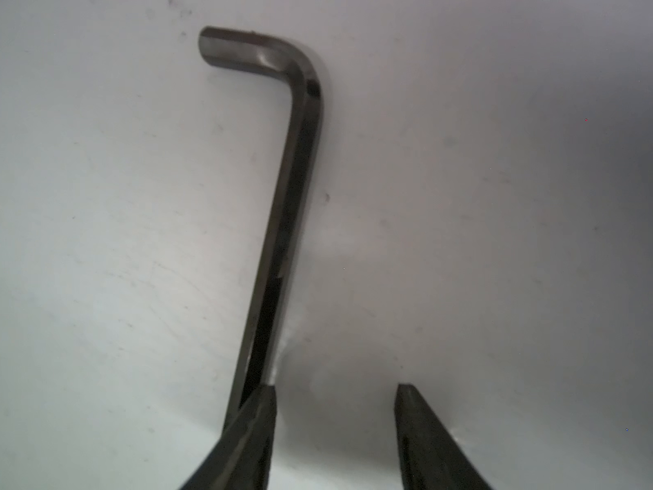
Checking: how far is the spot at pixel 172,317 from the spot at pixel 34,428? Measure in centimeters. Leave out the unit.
8.0

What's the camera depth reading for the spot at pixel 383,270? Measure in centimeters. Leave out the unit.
9.8

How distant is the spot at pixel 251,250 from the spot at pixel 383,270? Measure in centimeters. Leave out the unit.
4.9

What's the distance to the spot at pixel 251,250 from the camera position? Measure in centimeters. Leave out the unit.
10.4

